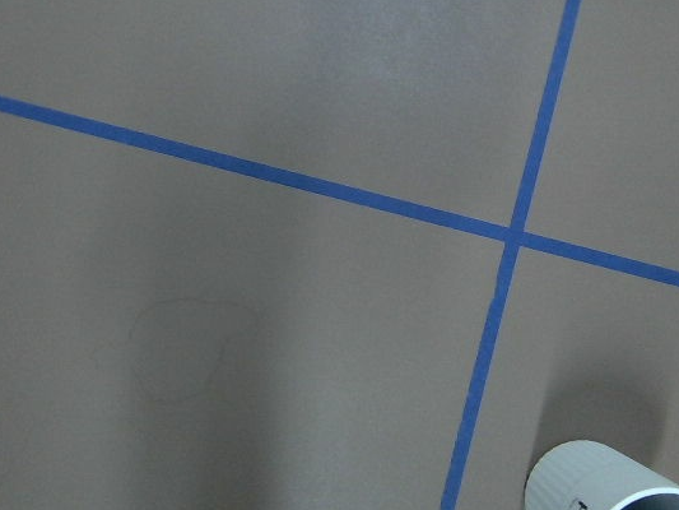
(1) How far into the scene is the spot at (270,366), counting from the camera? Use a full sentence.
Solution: As far as I can tell, the spot at (270,366) is 389 millimeters from the camera.
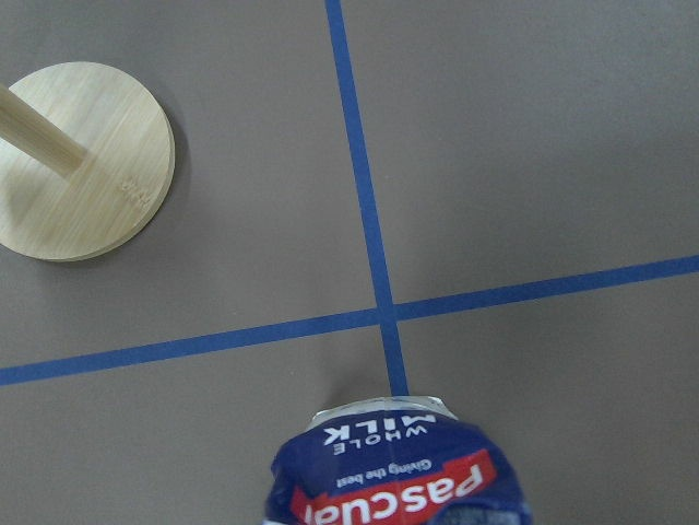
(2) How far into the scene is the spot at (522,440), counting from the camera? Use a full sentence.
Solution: As far as I can tell, the spot at (522,440) is 286 millimeters from the camera.
